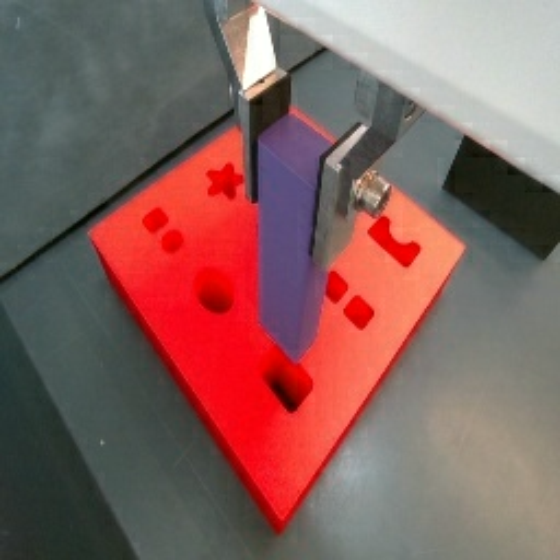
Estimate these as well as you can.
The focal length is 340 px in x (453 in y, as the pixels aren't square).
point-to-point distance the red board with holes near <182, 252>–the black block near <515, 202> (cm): 33
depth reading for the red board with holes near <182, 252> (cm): 28
